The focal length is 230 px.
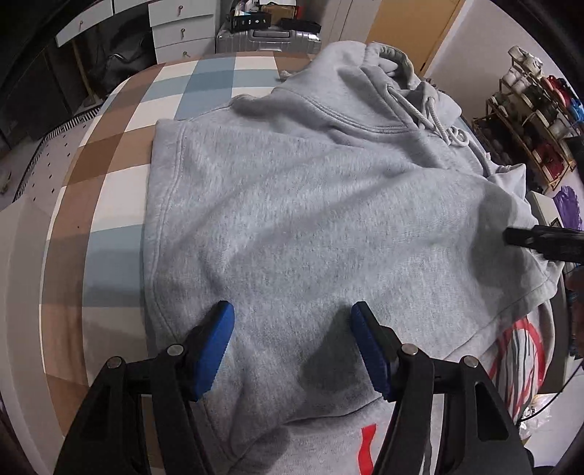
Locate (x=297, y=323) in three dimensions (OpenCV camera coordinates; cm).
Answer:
(0.2, 3.7, 11.2)

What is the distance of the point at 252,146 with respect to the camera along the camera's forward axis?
0.496ft

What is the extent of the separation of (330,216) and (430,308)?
8.9cm

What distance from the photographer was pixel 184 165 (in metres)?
0.143

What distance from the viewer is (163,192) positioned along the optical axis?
5.29 inches

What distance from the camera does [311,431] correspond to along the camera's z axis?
9.2 cm

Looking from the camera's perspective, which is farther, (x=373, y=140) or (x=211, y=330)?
(x=373, y=140)

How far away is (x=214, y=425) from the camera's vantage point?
9.0 cm

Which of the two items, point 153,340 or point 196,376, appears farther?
point 153,340

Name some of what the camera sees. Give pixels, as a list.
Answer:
- shoe rack (529, 121)
- checkered bedspread (109, 190)
- silver suitcase (268, 38)

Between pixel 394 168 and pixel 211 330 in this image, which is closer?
pixel 211 330

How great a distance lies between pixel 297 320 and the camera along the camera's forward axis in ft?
0.370

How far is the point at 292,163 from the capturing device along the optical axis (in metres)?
0.148

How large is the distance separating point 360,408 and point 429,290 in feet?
0.283

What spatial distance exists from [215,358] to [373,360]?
0.214ft

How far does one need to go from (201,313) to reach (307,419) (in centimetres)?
8.2

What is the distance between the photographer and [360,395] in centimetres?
10.3

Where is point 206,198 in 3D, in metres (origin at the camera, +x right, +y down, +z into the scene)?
(-0.056, -0.033, 0.134)
